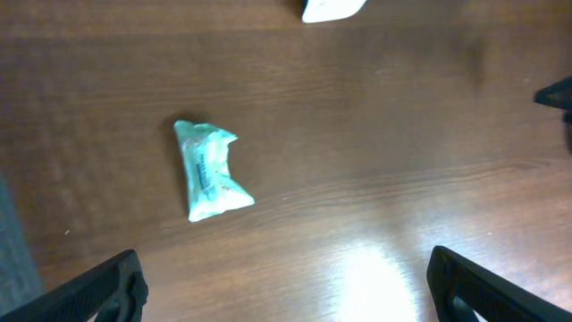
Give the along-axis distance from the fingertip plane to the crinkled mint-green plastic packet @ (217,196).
0.226m
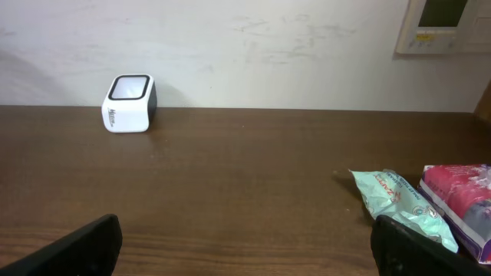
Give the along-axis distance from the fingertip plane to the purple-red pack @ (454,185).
0.176m
